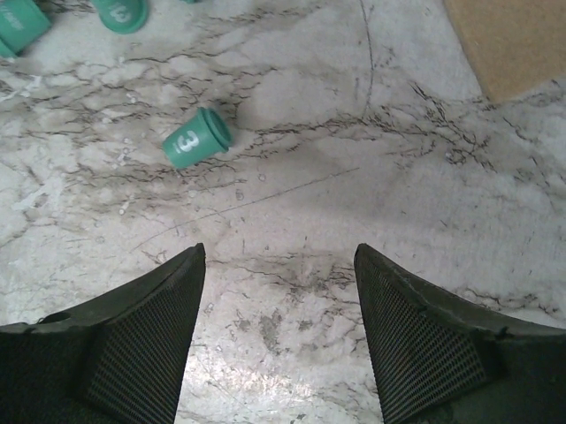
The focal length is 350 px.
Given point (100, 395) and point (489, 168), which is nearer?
point (100, 395)

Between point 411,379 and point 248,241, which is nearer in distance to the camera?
point 411,379

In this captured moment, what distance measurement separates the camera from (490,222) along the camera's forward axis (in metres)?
0.271

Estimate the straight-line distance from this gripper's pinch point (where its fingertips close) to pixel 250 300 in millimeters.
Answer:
130

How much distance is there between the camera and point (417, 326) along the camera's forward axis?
77mm

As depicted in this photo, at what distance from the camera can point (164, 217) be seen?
269 mm

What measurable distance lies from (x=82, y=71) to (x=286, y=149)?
6.78 inches

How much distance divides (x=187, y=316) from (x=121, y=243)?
17.2cm

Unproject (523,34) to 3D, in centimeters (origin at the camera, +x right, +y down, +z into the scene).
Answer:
(18.6, -13.9, 26.7)

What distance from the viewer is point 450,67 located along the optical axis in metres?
0.273

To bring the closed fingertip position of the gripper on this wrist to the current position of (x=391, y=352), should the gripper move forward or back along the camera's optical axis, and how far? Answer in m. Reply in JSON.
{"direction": "back", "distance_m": 0.052}

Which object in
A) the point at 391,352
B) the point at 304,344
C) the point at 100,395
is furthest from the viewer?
the point at 304,344

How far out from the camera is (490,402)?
0.056 metres

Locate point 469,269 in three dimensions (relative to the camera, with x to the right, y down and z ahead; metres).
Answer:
(0.144, 0.044, 0.270)

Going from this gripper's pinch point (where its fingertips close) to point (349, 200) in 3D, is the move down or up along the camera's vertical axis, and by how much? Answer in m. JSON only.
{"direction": "up", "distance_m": 0.029}

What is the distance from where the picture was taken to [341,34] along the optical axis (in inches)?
10.76

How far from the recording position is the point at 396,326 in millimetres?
92

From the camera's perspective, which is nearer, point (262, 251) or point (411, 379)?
point (411, 379)

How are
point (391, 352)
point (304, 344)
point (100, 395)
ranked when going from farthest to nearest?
point (304, 344)
point (391, 352)
point (100, 395)

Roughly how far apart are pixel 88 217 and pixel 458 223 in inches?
11.36

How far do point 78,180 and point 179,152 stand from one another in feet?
0.304

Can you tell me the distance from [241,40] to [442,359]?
0.273m

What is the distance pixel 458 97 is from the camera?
0.895 ft

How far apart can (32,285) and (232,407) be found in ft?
0.595

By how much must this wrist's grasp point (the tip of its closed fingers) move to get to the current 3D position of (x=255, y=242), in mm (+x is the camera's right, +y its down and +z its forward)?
(-17, 4, 120)

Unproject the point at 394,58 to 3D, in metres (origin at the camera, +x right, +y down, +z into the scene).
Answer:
(0.087, -0.123, 0.273)

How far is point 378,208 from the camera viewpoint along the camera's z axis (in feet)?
0.887
